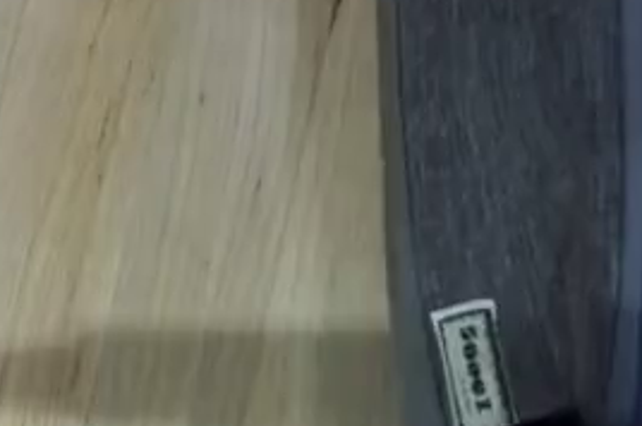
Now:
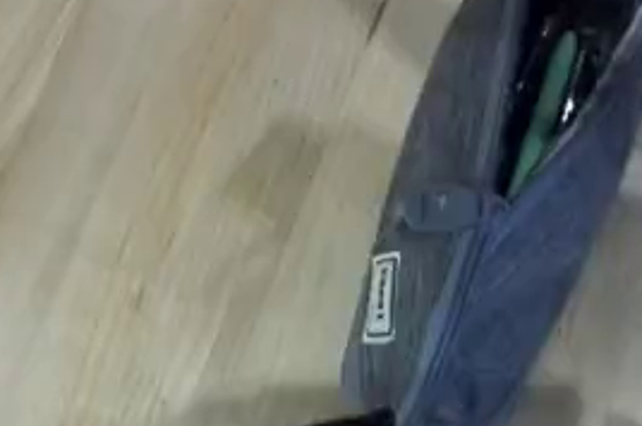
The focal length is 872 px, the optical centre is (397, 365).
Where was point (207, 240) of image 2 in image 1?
[135, 359]
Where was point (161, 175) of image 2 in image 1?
[45, 267]
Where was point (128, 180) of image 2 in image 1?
out of view
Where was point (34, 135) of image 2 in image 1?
out of view
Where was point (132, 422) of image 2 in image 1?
out of view
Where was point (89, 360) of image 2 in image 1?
out of view
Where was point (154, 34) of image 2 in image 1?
out of view
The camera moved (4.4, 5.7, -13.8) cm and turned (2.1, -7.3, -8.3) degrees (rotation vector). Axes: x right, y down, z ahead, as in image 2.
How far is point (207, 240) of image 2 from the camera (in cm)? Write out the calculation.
Same point in image 1: (135, 359)
Lens distortion: small
With the camera's turn undone = (135, 359) rotated by (-2.1, 7.3, 8.3) degrees = (253, 362)
Shift in y = 362 - 240 = 122 px
Pixels from centre = 362 - 365 = -3 px
Depth = (focal length * move down - pixels from centre * move ahead) / shift = (872 * 5.7 - (-3) * (-13.8)) / 122 = (4970.4 - 41.4) / 122 = 4929 / 122 = 40.4 cm
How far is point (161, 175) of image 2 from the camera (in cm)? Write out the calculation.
Same point in image 1: (45, 267)
Lens distortion: small
With the camera's turn undone = (45, 267) rotated by (-2.1, 7.3, 8.3) degrees = (184, 263)
Shift in y = 263 - 175 = 88 px
Pixels from centre = 263 - 365 = -102 px
Depth = (focal length * move down - pixels from centre * move ahead) / shift = (872 * 5.7 - (-102) * (-13.8)) / 88 = (4970.4 - 1407.6) / 88 = 3562.8 / 88 = 40.5 cm
